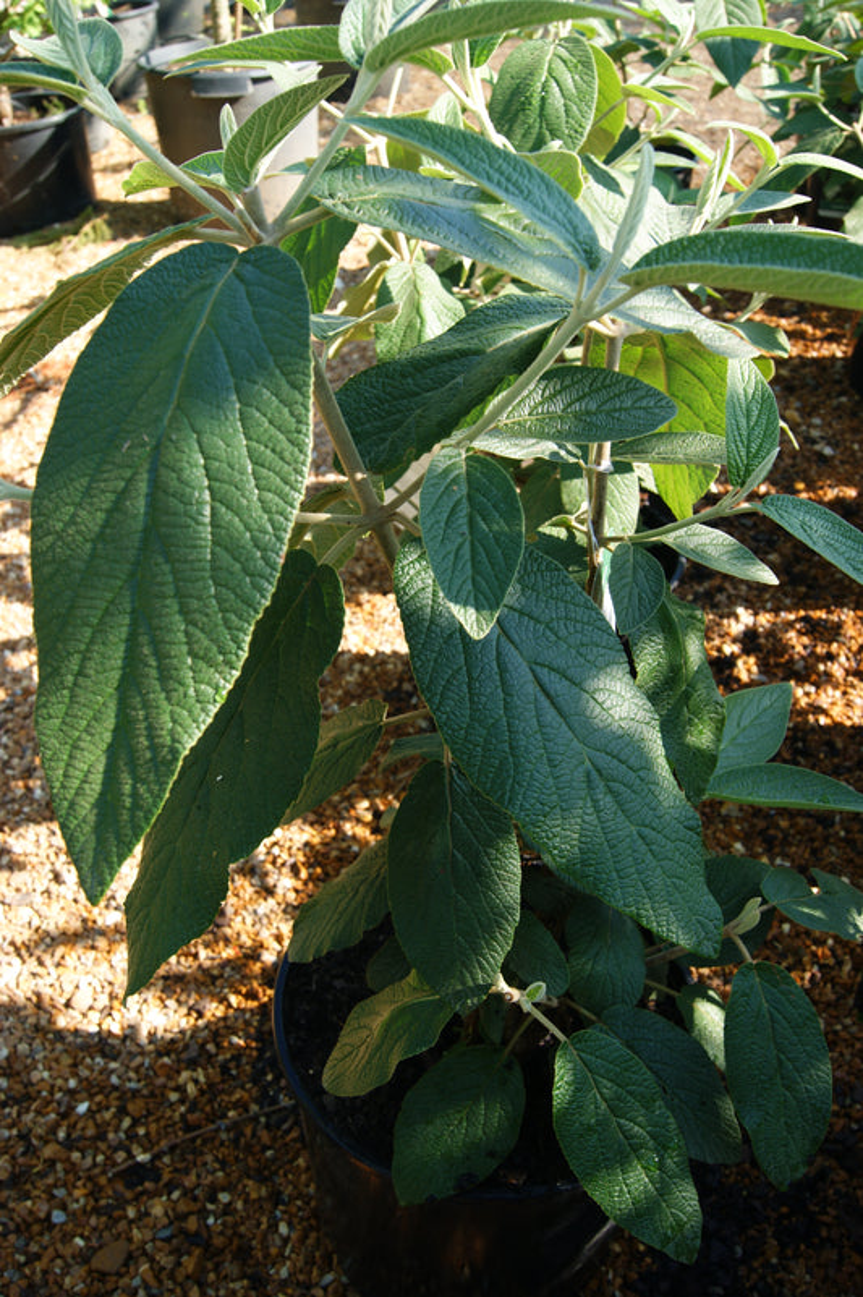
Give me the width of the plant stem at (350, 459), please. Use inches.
0.3 inches
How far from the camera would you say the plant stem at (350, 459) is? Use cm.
58.2 centimeters
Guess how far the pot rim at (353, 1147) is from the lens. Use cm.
76.6 centimeters
